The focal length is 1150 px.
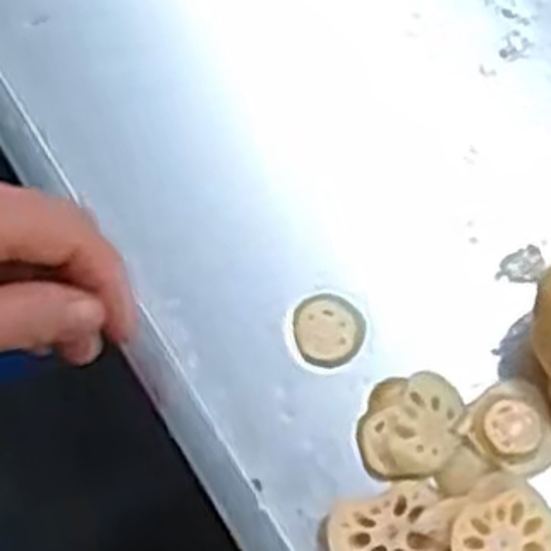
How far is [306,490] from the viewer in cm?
51.1

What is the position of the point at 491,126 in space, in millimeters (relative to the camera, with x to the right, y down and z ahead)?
(109, -75, 570)

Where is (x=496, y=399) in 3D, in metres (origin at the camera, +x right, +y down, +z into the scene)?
(0.100, 0.056, 0.512)

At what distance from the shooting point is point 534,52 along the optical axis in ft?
1.912

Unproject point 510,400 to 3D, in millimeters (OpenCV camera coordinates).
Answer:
(106, 56, 511)

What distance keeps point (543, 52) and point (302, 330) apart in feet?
0.638

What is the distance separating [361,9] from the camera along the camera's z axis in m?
0.591

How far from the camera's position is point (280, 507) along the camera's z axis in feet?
1.668

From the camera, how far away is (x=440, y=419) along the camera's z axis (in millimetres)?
509

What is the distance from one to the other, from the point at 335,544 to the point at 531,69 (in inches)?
10.22

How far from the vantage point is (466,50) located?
0.581 meters

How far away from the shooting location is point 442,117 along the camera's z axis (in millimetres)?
572

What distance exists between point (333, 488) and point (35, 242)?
18.5 centimetres

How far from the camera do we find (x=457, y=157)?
0.565m

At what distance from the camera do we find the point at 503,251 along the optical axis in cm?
54.8
